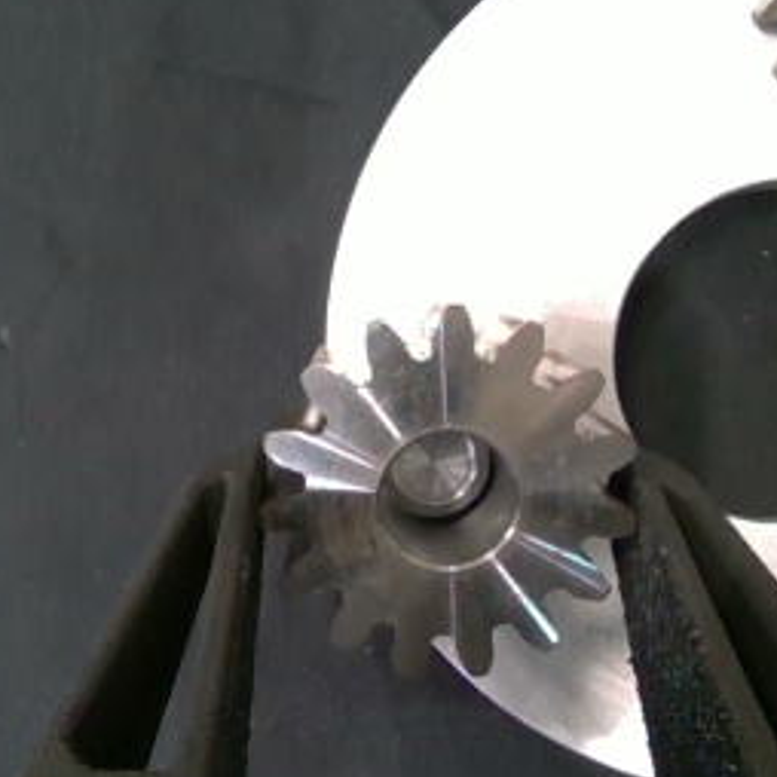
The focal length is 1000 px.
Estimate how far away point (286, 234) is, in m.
0.157
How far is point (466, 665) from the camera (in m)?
0.112
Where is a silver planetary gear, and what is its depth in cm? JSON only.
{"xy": [451, 506], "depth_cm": 11.4}
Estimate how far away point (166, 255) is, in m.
0.159
